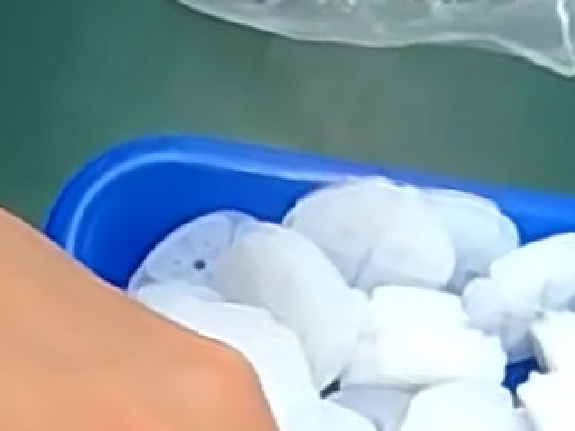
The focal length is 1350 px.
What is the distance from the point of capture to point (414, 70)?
343 mm

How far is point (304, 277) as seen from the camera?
0.927ft

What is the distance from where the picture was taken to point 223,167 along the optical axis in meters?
0.307

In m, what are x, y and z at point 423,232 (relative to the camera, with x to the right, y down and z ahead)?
(0.029, 0.004, 0.293)

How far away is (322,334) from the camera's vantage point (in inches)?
11.22

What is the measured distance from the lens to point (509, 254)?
0.297 m

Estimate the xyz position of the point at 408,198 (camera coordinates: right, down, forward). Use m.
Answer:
(0.025, -0.004, 0.289)

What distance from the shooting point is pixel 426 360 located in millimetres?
287

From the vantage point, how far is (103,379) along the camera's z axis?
191 millimetres

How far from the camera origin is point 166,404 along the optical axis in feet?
0.620

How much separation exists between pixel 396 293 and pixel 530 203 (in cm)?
4.5

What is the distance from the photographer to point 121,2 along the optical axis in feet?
1.170

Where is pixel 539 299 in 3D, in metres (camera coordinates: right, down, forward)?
(0.054, 0.018, 0.298)
